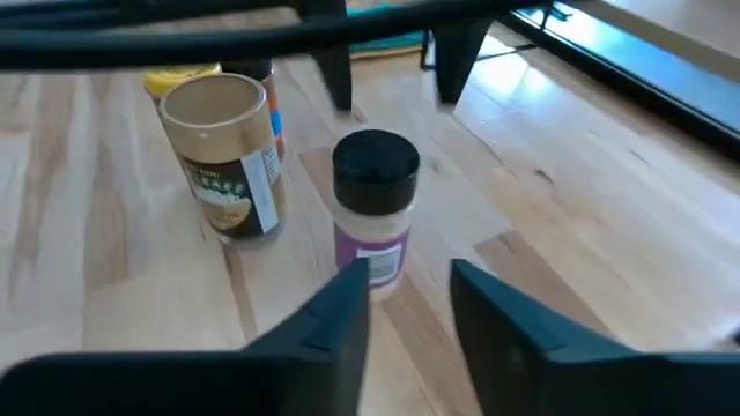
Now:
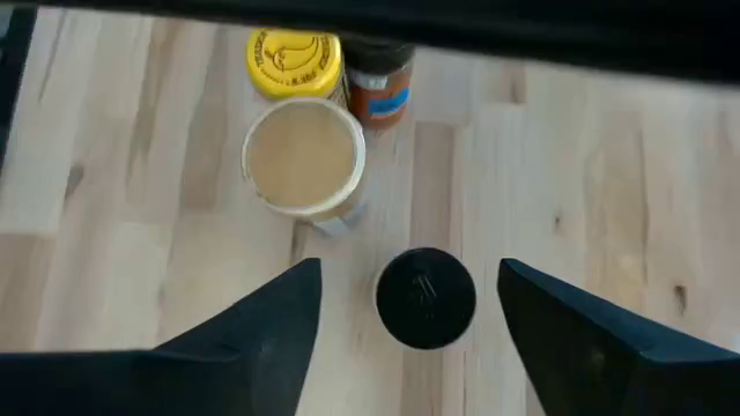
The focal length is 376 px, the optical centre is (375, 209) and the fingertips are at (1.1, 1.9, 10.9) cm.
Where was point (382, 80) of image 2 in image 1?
[257, 87]
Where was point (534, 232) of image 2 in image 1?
[425, 180]
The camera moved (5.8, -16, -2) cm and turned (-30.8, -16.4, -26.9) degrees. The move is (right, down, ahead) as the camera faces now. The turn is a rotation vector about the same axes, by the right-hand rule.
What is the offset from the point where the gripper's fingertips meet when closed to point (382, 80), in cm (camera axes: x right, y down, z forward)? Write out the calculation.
In image 1: (257, 87)
Lens distortion: small
Corrected for the turn = (257, 87) rotated by (30.8, 16.4, 26.9) degrees = (497, -241)
Parallax in y = -241 - 80 = -321 px
Pixels from centre = -241 - 209 = -450 px
Depth = (focal length * move down - pixels from centre * move ahead) / parallax = (376 * (-16) - (-450) * (-2)) / (-321) = (-6016 - 900) / (-321) = -6916 / (-321) = 21.5 cm
Right of the camera = (x - centre x) * depth / focal length = (382 - 375) * 21.5 / 376 = 0.4 cm
Down from the camera = (y - centre y) * depth / focal length = (80 - 209) * 21.5 / 376 = -7.4 cm
Offset = (right, down, depth) - fingertips = (0.4, -7.4, 21.5) - (1.1, 1.9, 10.9) = (-0.7, -9.3, 10.6) cm
Would the fingertips close on that exact spot? no
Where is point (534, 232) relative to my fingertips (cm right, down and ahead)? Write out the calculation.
In image 1: (425, 180)
Lens distortion: small
Corrected for the turn = (425, 180) rotated by (30.8, 16.4, 26.9) degrees = (631, 5)
Parallax in y = 5 - 232 = -227 px
Pixels from centre = 5 - 209 = -204 px
Depth = (focal length * move down - pixels from centre * move ahead) / parallax = (376 * (-16) - (-204) * (-2)) / (-227) = (-6016 - 408) / (-227) = -6424 / (-227) = 28.3 cm
Right of the camera = (x - centre x) * depth / focal length = (534 - 375) * 28.3 / 376 = 12.0 cm
Down from the camera = (y - centre y) * depth / focal length = (232 - 209) * 28.3 / 376 = 1.7 cm
Offset = (right, down, depth) - fingertips = (12.0, 1.7, 28.3) - (1.1, 1.9, 10.9) = (10.9, -0.2, 17.4) cm
Would the fingertips close on that exact spot? no
